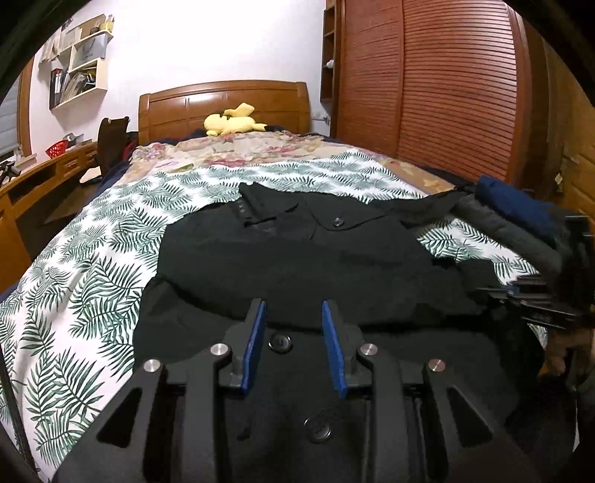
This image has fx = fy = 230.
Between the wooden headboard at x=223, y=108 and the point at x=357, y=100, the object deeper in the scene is the wooden headboard at x=223, y=108.
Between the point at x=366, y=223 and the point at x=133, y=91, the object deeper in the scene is the point at x=133, y=91.
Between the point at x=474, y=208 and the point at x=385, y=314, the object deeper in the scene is the point at x=474, y=208.
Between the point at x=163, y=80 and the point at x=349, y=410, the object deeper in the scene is the point at x=163, y=80.
